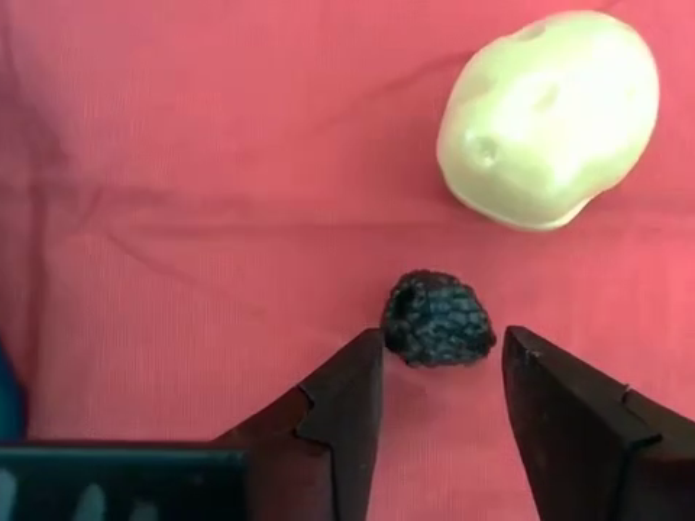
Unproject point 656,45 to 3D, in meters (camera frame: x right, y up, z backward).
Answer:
(0.093, 0.065, -0.133)

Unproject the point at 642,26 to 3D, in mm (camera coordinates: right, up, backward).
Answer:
(89, 71, -134)

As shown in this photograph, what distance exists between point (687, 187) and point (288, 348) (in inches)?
4.79

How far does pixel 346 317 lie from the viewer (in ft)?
0.396

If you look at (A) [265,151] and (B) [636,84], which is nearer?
(B) [636,84]

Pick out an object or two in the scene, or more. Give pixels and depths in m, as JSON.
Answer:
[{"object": "small dark berry", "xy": [437, 319], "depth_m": 0.102}, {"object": "tan potato", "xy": [550, 117], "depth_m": 0.093}]

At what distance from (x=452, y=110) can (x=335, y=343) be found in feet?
0.207

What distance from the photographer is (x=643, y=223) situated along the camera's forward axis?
12.6 cm

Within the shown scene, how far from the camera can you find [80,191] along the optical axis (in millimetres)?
121

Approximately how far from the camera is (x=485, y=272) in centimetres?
12.3

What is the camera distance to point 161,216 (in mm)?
121

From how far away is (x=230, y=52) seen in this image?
0.127 meters

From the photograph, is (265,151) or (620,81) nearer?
(620,81)

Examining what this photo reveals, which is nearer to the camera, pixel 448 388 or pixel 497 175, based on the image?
pixel 497 175

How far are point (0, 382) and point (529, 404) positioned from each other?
0.378 feet

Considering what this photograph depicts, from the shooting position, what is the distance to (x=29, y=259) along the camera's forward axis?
4.71 inches

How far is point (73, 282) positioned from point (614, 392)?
4.71 inches

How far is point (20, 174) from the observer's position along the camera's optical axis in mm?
122
